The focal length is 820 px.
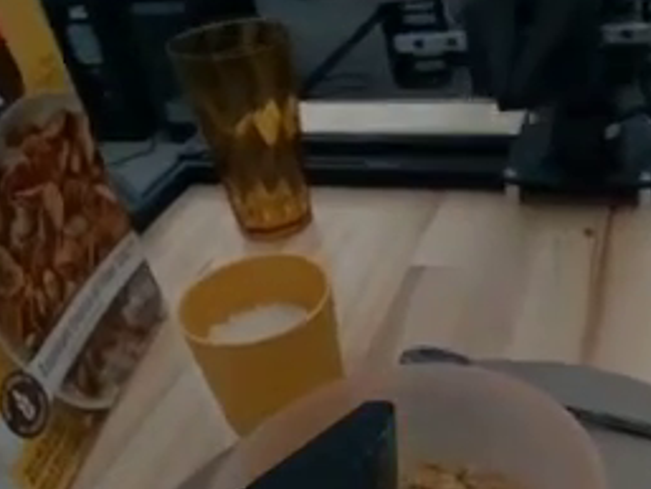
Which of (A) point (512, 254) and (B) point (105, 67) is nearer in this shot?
(A) point (512, 254)

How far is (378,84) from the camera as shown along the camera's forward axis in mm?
3161

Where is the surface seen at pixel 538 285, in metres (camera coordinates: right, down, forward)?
(0.151, 0.028, 0.564)

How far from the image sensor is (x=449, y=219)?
66.4 cm

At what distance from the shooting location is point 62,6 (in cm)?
290.2

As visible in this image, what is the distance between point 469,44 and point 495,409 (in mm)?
208

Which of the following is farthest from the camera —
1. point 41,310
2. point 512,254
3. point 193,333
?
point 512,254

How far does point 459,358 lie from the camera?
502mm

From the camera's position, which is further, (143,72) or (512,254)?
(143,72)

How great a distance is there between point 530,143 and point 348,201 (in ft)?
0.54

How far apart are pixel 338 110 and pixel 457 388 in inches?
21.79

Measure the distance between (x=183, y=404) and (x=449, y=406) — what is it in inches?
7.98

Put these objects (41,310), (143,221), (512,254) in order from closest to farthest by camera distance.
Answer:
(41,310), (512,254), (143,221)

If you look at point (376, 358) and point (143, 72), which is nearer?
point (376, 358)

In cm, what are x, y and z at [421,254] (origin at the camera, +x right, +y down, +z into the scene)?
(7.5, 0.8, 62.6)

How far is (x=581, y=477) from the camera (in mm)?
341

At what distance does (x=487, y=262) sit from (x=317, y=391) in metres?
0.24

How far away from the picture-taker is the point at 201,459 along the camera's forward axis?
0.48 m

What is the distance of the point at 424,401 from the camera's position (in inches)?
15.62

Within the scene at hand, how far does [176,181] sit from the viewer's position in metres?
0.79

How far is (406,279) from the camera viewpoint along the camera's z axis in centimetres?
60.3

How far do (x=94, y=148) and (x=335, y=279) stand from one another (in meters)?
0.19

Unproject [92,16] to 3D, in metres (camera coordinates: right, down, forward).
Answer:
(-0.727, -0.727, 2.868)
